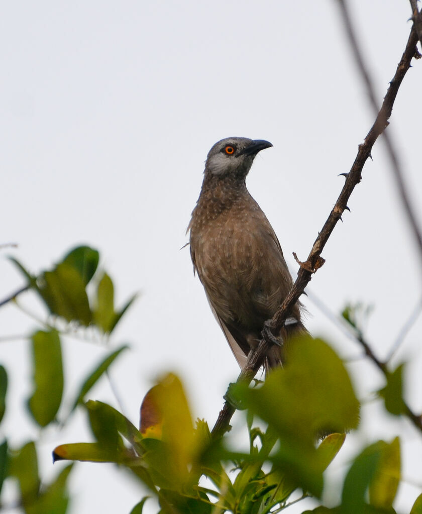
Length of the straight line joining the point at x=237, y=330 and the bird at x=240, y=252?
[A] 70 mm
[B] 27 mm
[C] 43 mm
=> A
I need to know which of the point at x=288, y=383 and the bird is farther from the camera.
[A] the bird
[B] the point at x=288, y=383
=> A
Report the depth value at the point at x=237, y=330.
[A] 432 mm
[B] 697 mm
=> B
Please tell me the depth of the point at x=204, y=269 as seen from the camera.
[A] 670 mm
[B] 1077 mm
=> A
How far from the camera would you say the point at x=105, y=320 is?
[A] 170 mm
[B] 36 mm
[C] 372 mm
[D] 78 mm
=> C
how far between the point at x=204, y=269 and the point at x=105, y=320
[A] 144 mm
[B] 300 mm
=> B
